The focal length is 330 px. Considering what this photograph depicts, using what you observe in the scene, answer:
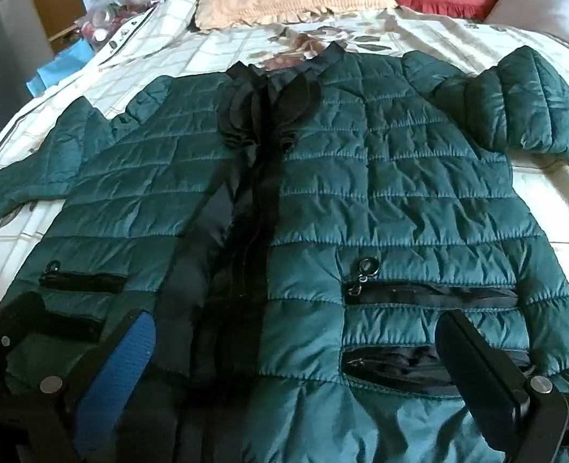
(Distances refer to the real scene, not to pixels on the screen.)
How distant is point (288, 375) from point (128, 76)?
29.35 inches

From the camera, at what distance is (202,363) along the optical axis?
17.7 cm

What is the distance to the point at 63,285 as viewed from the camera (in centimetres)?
23.2

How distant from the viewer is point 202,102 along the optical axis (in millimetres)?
389

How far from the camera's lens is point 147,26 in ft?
3.016

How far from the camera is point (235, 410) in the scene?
15.2cm

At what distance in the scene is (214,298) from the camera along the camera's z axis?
209mm

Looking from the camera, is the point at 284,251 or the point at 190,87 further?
the point at 190,87

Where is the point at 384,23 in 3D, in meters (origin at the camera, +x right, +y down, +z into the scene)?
(0.219, -0.458, 0.611)

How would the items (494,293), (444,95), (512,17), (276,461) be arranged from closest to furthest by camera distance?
(276,461)
(494,293)
(444,95)
(512,17)

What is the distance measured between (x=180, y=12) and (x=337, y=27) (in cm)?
63.9

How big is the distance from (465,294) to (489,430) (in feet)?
0.409

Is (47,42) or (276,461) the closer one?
(276,461)

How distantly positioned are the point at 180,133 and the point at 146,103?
12.2 cm

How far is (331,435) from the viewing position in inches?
5.28

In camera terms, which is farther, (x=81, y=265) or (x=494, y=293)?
(x=81, y=265)

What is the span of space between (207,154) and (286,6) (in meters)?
0.842

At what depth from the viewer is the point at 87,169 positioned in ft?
1.115

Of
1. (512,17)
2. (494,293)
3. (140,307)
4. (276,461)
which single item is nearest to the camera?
(276,461)

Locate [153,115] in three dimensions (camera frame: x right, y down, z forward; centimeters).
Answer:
(-17.3, -15.1, 39.6)

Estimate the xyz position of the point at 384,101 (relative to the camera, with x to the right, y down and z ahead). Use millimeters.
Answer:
(108, -139, 329)

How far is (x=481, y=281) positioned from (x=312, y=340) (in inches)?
4.28

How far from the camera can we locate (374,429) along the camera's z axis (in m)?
0.134
